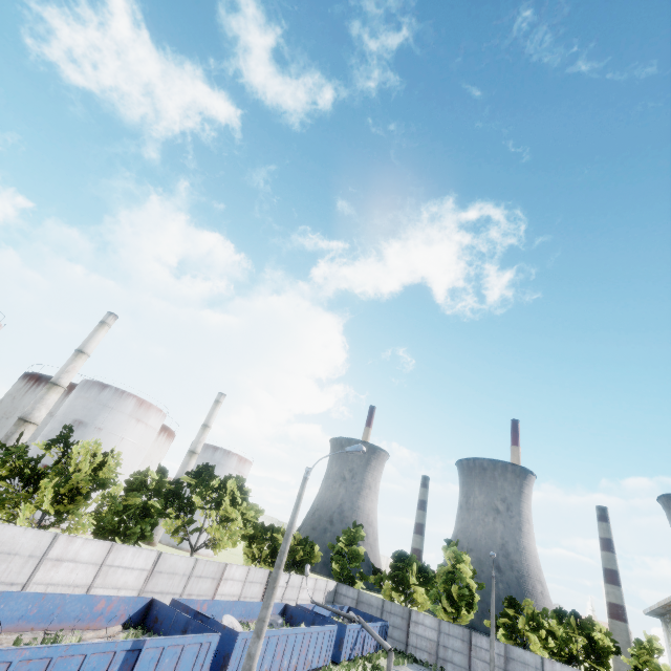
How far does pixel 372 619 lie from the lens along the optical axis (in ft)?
109

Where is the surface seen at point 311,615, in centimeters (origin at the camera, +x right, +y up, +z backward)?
(-168, -2002, -2395)

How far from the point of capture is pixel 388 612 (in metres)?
35.1

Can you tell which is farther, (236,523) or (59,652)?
(236,523)

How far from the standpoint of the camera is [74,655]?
30.4 ft

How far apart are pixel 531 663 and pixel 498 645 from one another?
2603 mm

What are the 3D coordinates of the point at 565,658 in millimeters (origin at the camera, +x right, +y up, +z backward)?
(21586, -30338, -31469)

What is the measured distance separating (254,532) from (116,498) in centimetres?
1609

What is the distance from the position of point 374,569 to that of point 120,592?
33.7m

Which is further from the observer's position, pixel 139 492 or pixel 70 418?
pixel 70 418

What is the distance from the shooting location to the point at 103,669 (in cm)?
990

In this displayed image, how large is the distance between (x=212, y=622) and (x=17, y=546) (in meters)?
8.76

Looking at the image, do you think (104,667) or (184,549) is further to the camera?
(184,549)

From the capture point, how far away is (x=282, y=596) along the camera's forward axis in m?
29.0

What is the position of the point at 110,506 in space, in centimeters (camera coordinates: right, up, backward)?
(-1226, -935, -1830)

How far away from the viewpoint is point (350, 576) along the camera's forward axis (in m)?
40.5

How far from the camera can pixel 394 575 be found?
3922cm

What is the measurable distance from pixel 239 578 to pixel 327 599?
17.1 meters

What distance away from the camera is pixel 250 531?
28.4 m

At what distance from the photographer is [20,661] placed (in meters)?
8.20

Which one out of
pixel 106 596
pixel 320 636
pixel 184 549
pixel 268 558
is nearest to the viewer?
pixel 106 596

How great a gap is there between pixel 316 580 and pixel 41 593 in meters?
28.5

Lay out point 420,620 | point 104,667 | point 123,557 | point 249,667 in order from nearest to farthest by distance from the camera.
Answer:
point 104,667 < point 249,667 < point 123,557 < point 420,620
